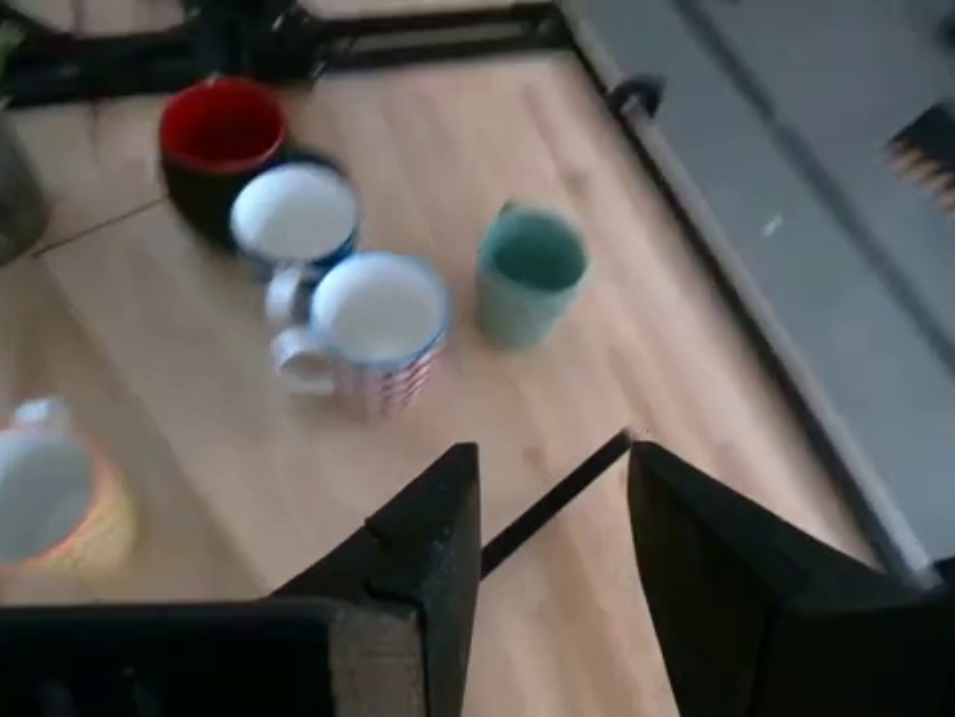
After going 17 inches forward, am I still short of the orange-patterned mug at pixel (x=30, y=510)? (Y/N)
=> N
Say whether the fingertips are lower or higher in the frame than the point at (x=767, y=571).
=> Higher
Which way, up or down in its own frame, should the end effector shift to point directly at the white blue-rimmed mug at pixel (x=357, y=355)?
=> Down
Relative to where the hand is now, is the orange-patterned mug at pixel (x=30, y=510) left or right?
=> Left
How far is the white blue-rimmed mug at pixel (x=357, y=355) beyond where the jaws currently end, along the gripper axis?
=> 267 millimetres
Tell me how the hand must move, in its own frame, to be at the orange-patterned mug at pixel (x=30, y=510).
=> Left by 297 millimetres, then down by 167 millimetres, then forward by 237 millimetres
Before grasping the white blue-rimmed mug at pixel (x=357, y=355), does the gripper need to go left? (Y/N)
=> Y
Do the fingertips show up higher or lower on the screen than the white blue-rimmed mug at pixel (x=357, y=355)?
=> Lower
